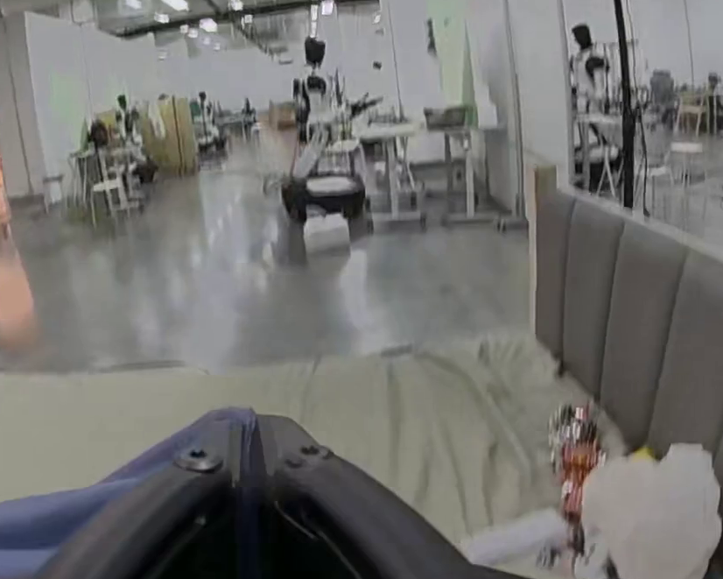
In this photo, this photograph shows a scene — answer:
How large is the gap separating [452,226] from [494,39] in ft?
4.76

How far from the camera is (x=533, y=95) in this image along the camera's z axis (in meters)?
2.90

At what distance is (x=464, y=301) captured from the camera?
2554 mm

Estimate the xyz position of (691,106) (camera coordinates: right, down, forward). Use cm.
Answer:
(582.2, -276.8, 709.8)

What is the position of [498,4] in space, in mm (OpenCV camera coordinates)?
(1071, -1963, 3121)

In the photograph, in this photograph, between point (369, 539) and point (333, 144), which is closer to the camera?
point (369, 539)

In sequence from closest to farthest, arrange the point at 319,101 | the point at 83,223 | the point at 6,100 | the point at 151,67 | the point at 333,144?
the point at 319,101 < the point at 333,144 < the point at 83,223 < the point at 6,100 < the point at 151,67

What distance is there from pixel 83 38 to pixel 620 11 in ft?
24.99

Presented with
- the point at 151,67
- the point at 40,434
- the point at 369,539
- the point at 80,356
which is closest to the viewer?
the point at 369,539

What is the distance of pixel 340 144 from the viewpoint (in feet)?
13.69

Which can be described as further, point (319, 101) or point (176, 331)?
point (319, 101)

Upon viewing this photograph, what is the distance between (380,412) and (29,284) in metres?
3.51

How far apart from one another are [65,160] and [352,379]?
6924 millimetres

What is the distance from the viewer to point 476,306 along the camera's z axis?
8.207 feet

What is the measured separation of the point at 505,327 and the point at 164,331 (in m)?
1.70

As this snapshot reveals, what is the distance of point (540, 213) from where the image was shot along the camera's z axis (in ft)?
3.48

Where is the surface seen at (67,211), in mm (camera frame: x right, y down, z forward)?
(-3851, -949, 5709)

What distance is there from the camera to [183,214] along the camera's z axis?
506.9 centimetres

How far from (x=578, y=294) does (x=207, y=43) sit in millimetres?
7627

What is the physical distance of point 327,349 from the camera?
7.274 feet

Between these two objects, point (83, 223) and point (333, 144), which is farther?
point (83, 223)

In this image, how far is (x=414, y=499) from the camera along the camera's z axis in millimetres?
749

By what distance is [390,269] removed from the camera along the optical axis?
3125mm
